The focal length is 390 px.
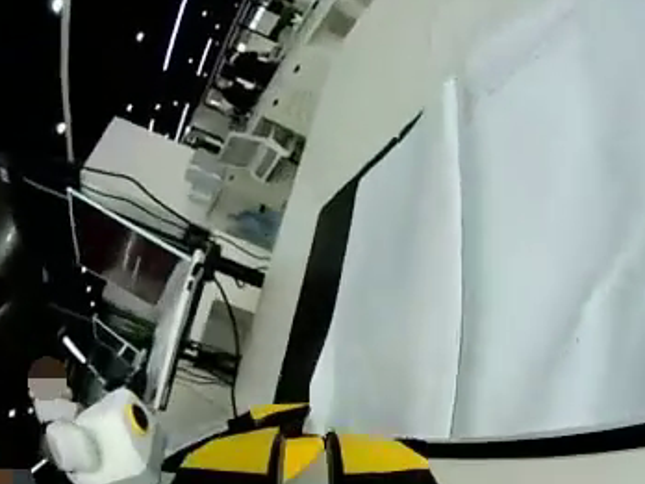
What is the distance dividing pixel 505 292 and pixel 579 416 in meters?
0.081

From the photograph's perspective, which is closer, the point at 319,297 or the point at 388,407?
the point at 388,407

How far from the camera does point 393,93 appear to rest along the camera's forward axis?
49.6 centimetres

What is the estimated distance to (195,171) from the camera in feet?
12.472

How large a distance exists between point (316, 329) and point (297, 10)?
17.889ft

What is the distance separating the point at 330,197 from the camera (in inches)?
21.89

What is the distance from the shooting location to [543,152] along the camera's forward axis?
0.641ft

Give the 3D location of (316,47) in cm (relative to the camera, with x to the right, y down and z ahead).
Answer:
(-2.7, -136.3, 249.8)

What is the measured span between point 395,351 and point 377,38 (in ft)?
2.179

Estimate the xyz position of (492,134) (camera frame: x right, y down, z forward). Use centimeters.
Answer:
(11.8, -7.5, 24.6)

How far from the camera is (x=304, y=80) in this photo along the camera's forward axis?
2.511 m

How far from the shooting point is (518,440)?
0.485 feet

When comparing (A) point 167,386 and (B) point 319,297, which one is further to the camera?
(A) point 167,386

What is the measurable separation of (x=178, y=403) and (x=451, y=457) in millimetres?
1706

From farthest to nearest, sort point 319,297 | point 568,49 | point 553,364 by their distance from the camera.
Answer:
point 319,297
point 568,49
point 553,364

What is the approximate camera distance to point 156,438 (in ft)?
0.844

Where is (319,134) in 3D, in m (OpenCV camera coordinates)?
(-0.004, -0.226, 0.799)

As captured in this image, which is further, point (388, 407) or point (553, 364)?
point (388, 407)

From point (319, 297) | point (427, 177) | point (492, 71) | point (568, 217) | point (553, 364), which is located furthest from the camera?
point (319, 297)

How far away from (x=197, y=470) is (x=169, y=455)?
9.22 inches

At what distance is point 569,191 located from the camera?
6.66 inches

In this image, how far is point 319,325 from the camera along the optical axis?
0.407 m

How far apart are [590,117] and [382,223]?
223 mm
